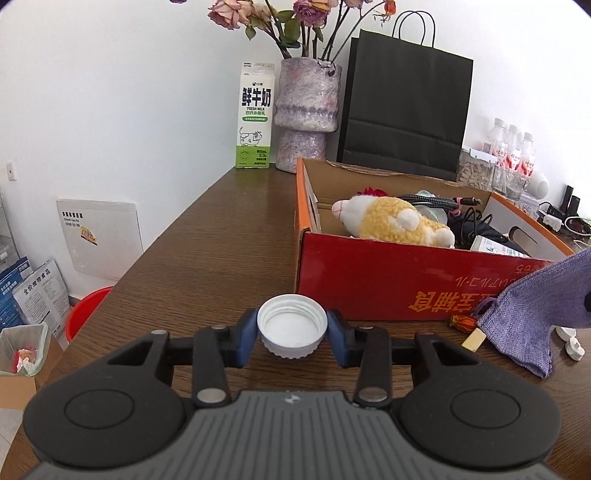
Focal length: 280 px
Prompt: Please report the distance between the lens and the milk carton @ column 256, row 118.
Response: around 529 mm

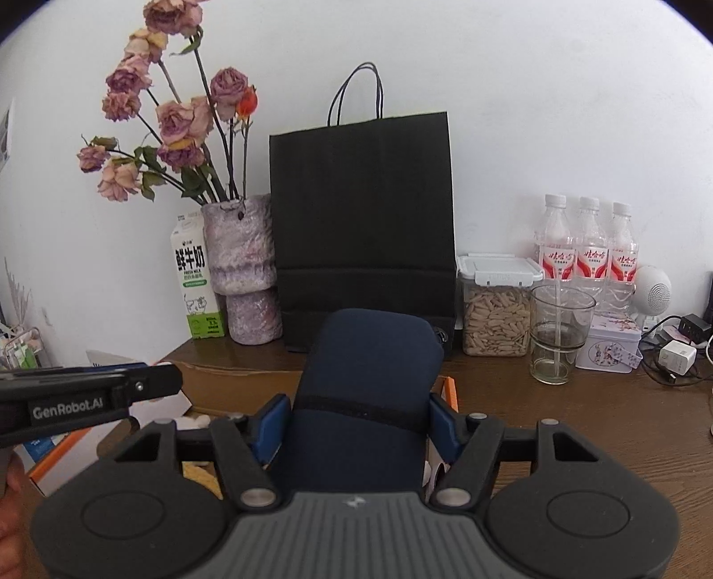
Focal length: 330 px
Prompt: Please report the distance between the lens and the navy pouch @ column 370, row 383.
Response: around 123 mm

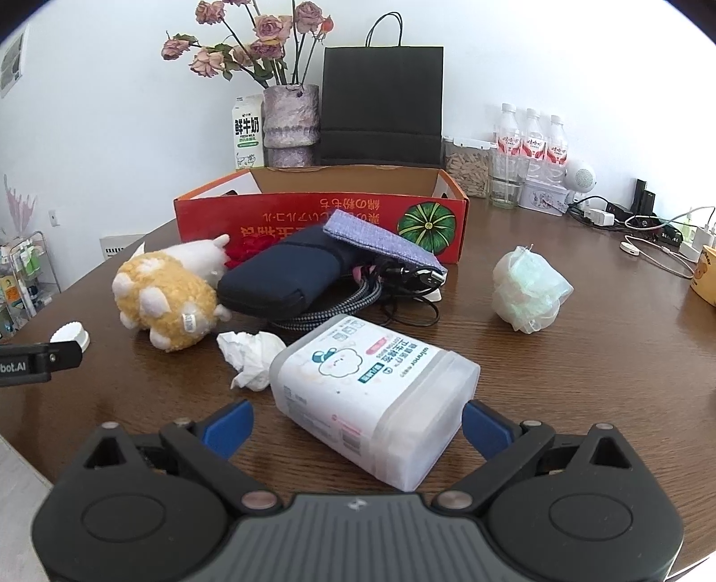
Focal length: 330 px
Prompt: Please report the distance between the lens and the red cardboard box @ column 313, row 219.
Response: around 332 mm

